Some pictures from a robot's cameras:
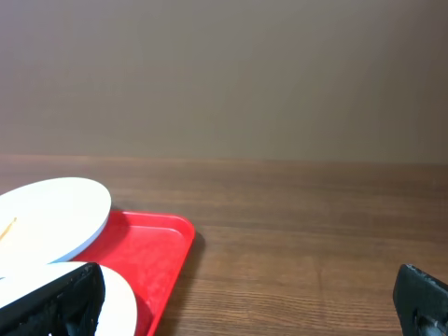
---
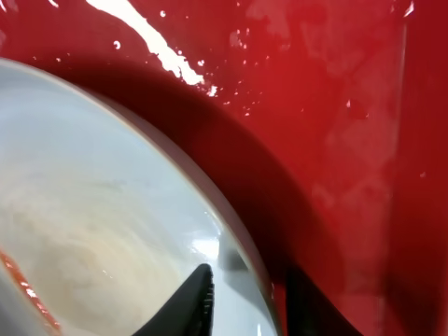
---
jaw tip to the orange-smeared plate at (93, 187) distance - 6cm
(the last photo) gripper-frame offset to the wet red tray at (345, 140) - 3cm to the right, 4cm up, 0cm forward
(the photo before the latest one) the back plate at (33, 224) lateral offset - 30cm to the left
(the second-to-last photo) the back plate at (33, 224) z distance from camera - 41cm
